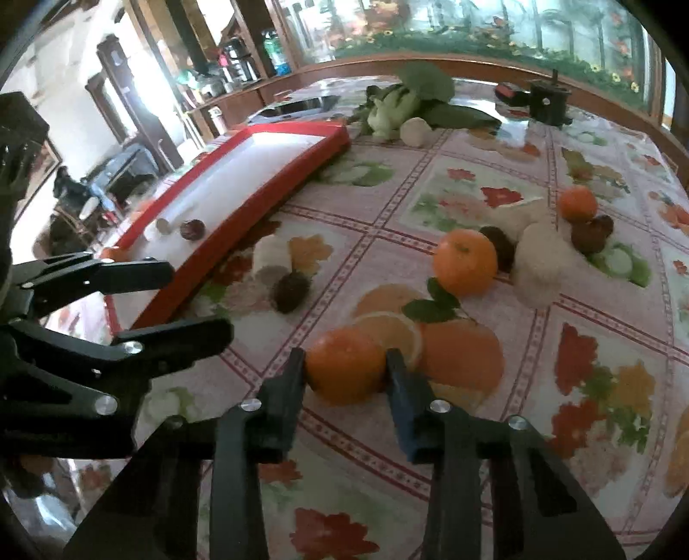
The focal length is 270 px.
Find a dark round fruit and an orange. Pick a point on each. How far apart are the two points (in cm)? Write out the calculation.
Dark round fruit: at (290, 290), depth ≈ 15.4 cm
Orange: at (345, 362), depth ≈ 10.3 cm
Gap across the image ≈ 4.2 cm
Depth gap = 15.4 - 10.3 = 5.1 cm
Total distance = √(gap across the image² + depth gap²) = √(4.2² + 5.1²) = 6.6 cm
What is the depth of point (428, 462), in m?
0.07
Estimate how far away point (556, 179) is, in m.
0.17
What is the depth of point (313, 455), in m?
0.11
